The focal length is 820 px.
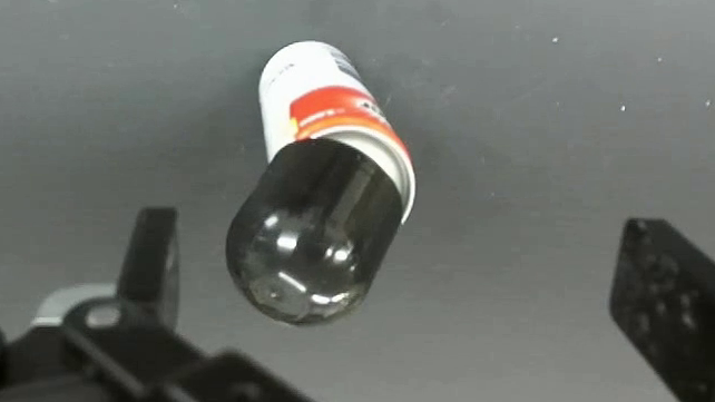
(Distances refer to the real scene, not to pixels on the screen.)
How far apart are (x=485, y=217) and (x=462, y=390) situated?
11.9cm

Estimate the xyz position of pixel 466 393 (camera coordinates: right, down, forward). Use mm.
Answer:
(66, 120, 532)

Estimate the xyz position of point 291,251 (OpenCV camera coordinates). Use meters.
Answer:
(-0.022, 0.016, 0.268)

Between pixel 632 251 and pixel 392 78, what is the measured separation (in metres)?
0.288

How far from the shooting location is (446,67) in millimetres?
443

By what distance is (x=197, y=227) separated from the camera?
458mm

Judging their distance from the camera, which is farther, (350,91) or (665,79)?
(665,79)

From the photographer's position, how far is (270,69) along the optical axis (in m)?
0.415

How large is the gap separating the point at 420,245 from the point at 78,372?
15.14 inches

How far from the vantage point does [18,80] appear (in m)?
0.408

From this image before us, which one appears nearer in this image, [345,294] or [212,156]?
[345,294]

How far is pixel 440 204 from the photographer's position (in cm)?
47.6

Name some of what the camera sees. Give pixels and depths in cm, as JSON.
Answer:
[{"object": "lid", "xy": [315, 236], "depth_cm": 26.8}]

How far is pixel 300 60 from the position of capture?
1.294 feet

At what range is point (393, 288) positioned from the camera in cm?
49.4

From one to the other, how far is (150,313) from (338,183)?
0.520 ft

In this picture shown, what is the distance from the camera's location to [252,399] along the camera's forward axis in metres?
0.091

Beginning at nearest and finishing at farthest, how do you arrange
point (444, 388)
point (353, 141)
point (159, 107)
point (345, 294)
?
1. point (345, 294)
2. point (353, 141)
3. point (159, 107)
4. point (444, 388)
